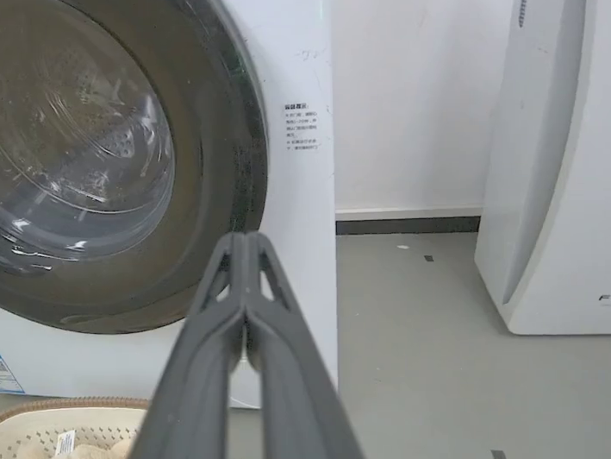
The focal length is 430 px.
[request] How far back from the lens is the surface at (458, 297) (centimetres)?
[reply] 89.1cm, roughly.
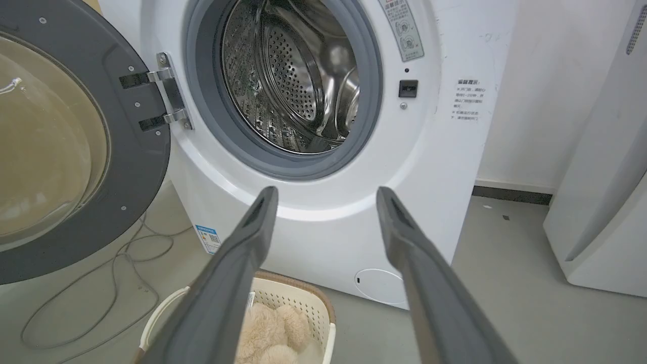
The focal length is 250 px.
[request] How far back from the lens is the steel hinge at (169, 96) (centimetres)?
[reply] 44.9cm, roughly.
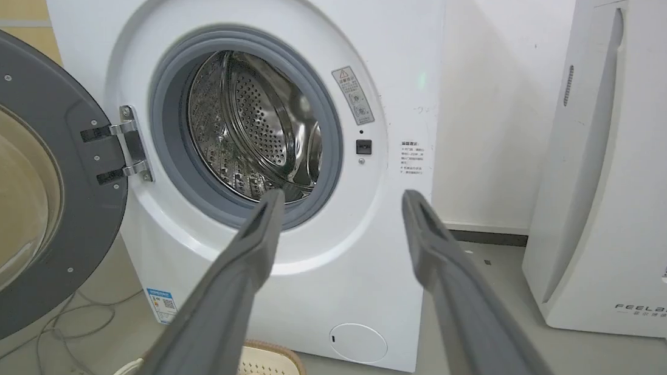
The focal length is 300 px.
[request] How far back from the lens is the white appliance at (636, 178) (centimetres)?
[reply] 47.5cm, roughly.
